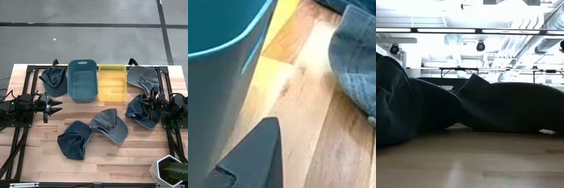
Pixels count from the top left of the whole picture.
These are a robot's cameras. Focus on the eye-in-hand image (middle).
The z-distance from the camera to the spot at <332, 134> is 32.4 cm.
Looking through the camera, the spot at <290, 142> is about 30.8 cm away.
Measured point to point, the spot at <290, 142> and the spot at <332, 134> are 3.8 cm apart.
